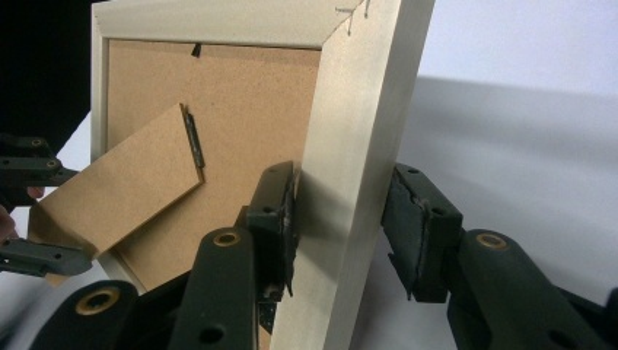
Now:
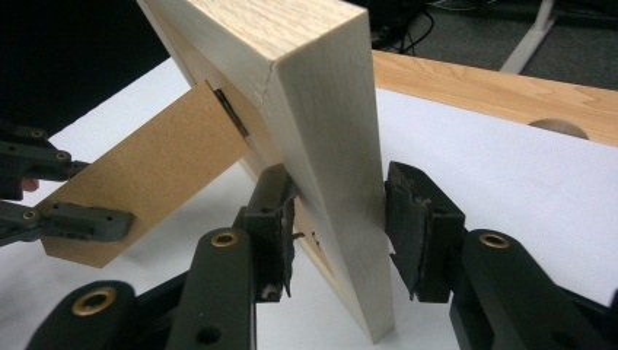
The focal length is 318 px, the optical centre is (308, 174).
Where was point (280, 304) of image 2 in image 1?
hidden
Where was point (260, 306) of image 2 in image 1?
hidden
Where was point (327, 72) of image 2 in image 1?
moved
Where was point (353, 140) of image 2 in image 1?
moved
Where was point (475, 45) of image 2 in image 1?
out of view
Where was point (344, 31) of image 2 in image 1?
moved
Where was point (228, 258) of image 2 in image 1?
on the gripper
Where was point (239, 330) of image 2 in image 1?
on the gripper
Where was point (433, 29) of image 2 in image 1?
out of view
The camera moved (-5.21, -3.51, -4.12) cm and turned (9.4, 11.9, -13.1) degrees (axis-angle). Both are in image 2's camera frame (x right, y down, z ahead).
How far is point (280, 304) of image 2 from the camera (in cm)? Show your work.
In image 1: hidden, so can't triangulate
Estimated depth ≈ 22.6 cm
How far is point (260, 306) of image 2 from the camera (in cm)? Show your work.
In image 1: hidden, so can't triangulate
Estimated depth ≈ 22.8 cm
